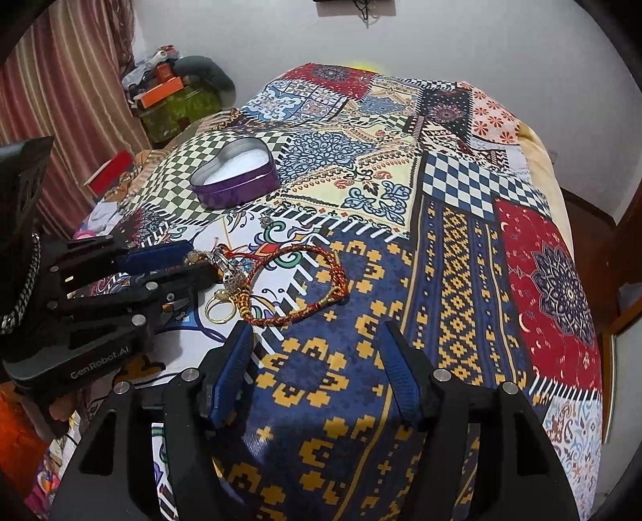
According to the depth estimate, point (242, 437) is 0.076 m from the camera.
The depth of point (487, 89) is 0.804 m.
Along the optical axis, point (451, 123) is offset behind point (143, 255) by 0.299 m.
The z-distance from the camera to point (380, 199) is 0.196 m.
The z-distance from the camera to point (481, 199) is 0.210 m.
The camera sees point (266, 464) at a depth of 0.069 m.
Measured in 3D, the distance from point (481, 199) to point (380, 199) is 0.122 m.
